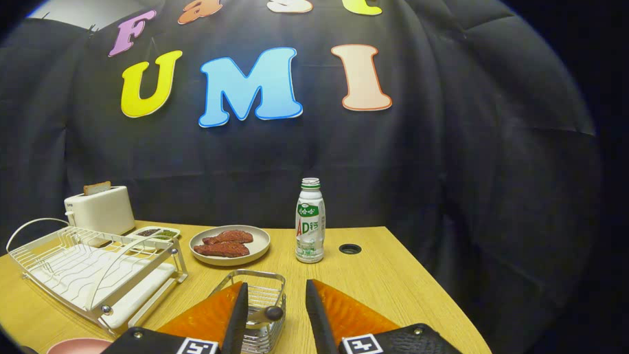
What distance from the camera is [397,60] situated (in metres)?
0.673

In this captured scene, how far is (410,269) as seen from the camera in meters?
0.399

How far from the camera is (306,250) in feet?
1.457

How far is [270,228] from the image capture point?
0.673 m

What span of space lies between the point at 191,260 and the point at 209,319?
435 mm

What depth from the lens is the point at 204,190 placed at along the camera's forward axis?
675 mm

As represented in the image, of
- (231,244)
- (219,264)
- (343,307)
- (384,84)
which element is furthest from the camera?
(384,84)

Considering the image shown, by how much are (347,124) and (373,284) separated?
0.522m

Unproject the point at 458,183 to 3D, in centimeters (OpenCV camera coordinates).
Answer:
(48.3, 1.0, 63.9)

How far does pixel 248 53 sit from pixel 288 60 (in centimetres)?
14.5

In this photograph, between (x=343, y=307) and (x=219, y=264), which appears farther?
(x=219, y=264)

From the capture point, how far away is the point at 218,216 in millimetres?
682

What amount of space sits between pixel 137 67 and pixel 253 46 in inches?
20.05

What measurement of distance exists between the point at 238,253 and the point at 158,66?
33.66 inches

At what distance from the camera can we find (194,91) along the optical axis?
0.650 meters

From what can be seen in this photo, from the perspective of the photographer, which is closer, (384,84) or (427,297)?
(427,297)

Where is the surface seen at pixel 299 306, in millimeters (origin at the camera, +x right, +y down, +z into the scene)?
(-16, 232, 300)

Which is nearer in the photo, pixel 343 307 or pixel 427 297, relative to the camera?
pixel 343 307

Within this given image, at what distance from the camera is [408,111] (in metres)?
0.688

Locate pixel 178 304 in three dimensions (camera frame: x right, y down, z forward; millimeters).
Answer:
(-212, 236, 256)

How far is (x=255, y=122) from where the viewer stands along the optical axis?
0.669 metres

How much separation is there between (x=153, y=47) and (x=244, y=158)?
2.442 feet

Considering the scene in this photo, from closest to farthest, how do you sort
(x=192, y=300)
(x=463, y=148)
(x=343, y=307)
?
(x=343, y=307) → (x=192, y=300) → (x=463, y=148)
